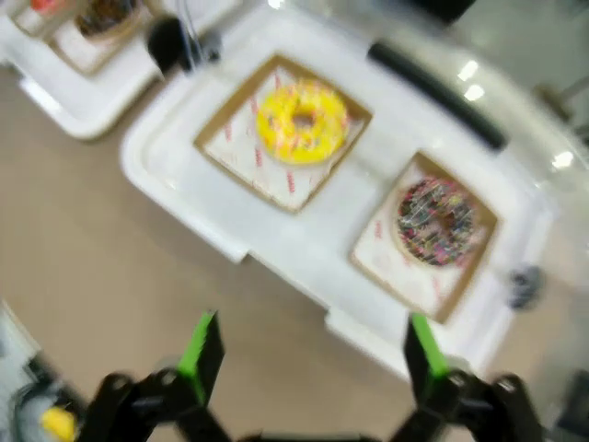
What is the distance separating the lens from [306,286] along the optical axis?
323 millimetres

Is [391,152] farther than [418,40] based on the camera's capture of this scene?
No

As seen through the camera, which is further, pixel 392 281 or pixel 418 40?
pixel 418 40

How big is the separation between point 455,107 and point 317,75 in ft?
0.693

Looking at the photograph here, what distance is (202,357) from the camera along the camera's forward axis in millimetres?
120

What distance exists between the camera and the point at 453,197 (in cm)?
31.7

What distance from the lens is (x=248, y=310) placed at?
331 millimetres

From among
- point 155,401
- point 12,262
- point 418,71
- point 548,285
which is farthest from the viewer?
point 548,285

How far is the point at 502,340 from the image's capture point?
1.129 feet

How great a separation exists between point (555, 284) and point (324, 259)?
0.337 m

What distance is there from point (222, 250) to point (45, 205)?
9.48 inches

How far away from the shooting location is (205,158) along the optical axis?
1.099ft

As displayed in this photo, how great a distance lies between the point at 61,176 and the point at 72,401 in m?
0.363

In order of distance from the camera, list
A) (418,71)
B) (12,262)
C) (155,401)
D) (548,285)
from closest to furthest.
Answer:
(155,401) → (418,71) → (12,262) → (548,285)

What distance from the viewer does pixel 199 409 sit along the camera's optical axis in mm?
86

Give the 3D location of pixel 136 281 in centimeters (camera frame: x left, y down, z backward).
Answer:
(16.8, 5.5, -32.6)

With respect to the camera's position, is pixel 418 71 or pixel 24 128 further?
pixel 24 128

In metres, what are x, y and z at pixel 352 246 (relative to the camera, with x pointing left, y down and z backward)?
(-0.058, 0.017, -0.337)

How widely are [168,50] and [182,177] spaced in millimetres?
152

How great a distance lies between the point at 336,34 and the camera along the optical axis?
374mm

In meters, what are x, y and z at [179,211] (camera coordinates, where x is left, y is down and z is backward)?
(0.111, -0.018, -0.311)

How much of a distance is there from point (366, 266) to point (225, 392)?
19.8cm

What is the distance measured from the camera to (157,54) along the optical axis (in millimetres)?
314
